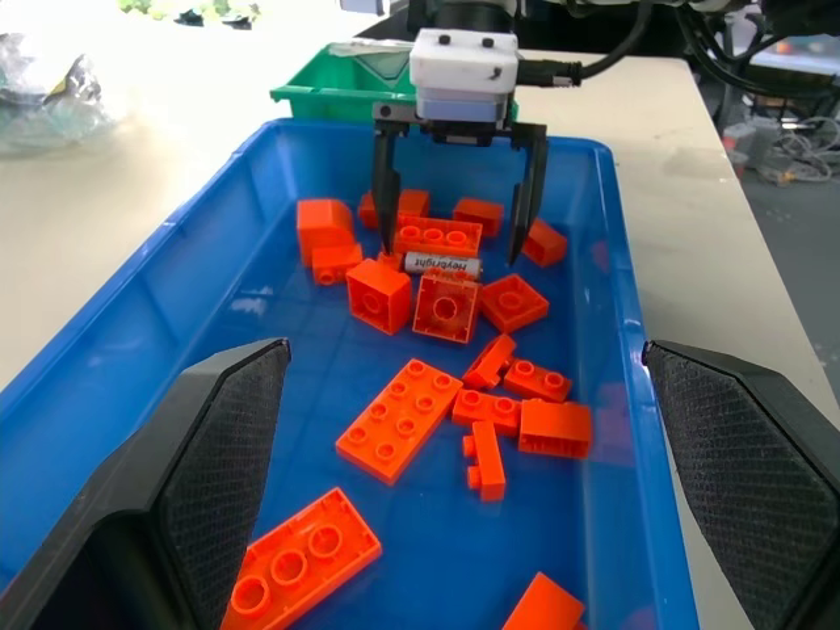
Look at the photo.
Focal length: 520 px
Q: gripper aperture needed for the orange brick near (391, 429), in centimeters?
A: 2.9 centimeters
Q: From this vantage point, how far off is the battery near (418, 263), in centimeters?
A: 30.3 centimeters
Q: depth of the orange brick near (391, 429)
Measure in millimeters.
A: 224 millimeters
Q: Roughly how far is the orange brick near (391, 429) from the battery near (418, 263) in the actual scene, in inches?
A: 4.5 inches
